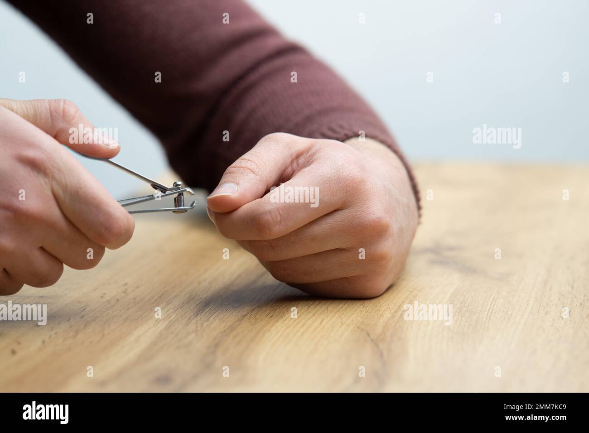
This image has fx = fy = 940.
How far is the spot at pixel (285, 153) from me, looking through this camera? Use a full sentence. The camera is separated from the spot at pixel (285, 153) by 0.480 m.
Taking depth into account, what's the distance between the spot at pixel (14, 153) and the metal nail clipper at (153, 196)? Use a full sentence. The metal nail clipper at (153, 196) lies at a distance from the spot at pixel (14, 153) of about 0.075 m.
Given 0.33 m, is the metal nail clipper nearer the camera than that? no
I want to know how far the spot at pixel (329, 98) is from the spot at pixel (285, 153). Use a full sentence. A string stretched from the spot at pixel (329, 98) to the spot at pixel (285, 153) would measure 0.144 m.
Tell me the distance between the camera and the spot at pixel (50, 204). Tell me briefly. The depth of the spot at pixel (50, 204) is 0.429 m.
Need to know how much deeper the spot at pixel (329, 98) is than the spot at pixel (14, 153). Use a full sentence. The distance from the camera to the spot at pixel (329, 98) minus the distance to the spot at pixel (14, 153) comes out to 0.191 m.
